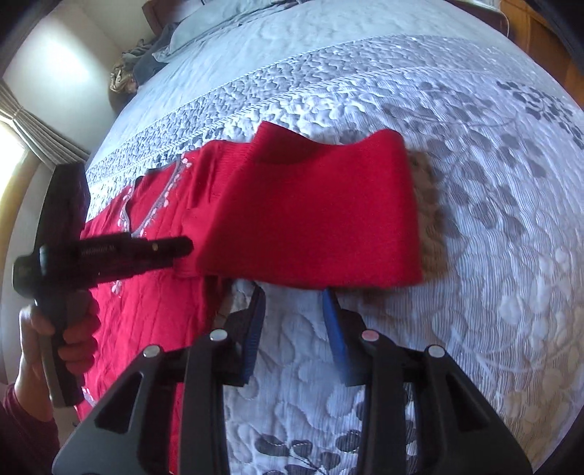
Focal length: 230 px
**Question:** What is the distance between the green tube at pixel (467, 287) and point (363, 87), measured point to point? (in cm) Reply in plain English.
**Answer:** I can't see the green tube here.

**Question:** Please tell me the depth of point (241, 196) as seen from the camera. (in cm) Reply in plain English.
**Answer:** The camera is 15.8 cm from point (241, 196).

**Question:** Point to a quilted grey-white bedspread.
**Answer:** (474, 255)

